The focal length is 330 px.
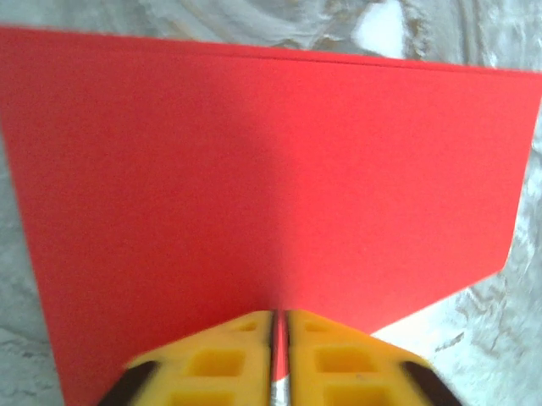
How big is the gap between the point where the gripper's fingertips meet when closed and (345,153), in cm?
5.3

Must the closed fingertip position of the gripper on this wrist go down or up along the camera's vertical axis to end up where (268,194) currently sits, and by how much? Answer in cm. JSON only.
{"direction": "up", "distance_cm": 3.7}

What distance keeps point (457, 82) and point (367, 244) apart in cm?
6.4

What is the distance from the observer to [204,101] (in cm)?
7.2

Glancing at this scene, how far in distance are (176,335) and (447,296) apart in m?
0.122

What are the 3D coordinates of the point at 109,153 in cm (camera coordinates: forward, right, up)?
(6.5, -3.3, 1.0)

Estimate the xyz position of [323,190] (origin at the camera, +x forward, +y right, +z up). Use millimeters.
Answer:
(95, 14, 4)

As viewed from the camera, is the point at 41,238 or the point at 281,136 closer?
the point at 41,238

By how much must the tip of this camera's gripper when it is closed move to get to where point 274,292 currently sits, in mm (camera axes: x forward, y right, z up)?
(3, -1, 9)

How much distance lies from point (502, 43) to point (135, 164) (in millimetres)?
135

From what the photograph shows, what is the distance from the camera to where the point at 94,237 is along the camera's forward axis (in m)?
0.068

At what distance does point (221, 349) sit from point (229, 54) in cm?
6.4

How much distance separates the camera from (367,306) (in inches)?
4.72

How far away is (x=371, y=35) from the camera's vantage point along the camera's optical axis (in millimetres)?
91

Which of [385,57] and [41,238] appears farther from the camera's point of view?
[385,57]

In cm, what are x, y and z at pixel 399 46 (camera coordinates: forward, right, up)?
(9.7, 3.6, 4.6)

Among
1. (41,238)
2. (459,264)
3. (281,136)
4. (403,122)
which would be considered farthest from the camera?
(459,264)

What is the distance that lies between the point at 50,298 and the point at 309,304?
0.069 metres

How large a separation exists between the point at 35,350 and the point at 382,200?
99mm

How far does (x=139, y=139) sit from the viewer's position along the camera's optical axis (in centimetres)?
6.7

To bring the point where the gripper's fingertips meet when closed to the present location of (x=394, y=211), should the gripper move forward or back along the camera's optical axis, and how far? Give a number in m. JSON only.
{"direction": "forward", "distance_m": 0.020}

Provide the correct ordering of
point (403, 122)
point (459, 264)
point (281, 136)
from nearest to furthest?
point (281, 136) < point (403, 122) < point (459, 264)

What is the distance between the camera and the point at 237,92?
0.245ft

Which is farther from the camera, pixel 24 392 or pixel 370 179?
pixel 370 179

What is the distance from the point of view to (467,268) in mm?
150

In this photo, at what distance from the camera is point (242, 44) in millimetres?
73

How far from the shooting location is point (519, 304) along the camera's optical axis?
0.649ft
